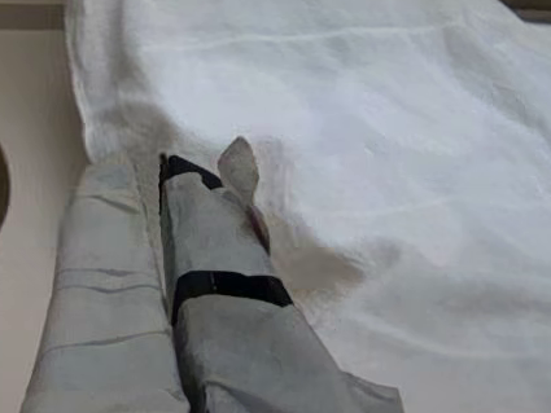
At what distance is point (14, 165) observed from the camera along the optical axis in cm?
61.3

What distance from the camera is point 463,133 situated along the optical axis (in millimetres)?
557

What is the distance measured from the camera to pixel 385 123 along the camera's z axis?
54.3cm

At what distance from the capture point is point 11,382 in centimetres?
46.7

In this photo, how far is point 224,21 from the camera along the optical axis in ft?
1.80

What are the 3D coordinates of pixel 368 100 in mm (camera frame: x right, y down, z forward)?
(55, -67, 553)

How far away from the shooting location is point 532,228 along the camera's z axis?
1.672ft

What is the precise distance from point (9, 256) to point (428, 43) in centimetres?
31.8

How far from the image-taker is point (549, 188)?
546 mm

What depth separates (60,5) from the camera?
0.76m

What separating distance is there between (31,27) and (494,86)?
413 mm

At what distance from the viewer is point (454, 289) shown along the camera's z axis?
1.433ft

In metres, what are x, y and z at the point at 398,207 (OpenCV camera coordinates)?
(0.063, 0.001, 0.478)

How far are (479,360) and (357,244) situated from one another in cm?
7.8

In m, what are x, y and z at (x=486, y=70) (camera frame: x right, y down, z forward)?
(0.135, -0.090, 0.598)

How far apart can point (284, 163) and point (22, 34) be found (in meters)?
0.39

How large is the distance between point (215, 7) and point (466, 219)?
205 millimetres

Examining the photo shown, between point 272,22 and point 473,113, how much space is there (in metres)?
0.14
